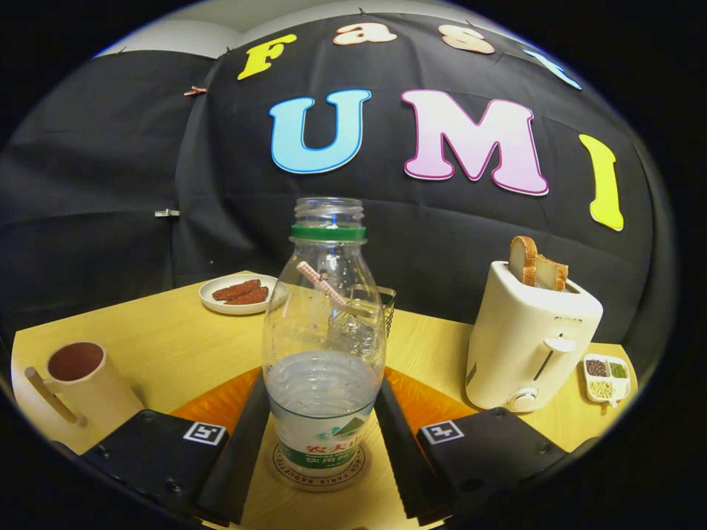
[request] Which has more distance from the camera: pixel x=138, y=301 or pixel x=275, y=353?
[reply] Pixel x=138, y=301
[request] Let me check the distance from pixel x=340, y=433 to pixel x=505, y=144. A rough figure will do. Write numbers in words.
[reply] Six hundred seven millimetres
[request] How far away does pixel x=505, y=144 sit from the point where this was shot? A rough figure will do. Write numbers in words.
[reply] Three hundred ninety-one millimetres
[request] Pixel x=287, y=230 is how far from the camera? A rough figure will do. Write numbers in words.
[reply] Six hundred fifty-one millimetres
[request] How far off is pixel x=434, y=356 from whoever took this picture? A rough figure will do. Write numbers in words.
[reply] Three hundred forty millimetres
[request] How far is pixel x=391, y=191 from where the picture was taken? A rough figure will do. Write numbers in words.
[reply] Five hundred fourteen millimetres
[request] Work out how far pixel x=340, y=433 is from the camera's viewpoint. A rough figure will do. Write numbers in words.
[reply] Ninety-four millimetres
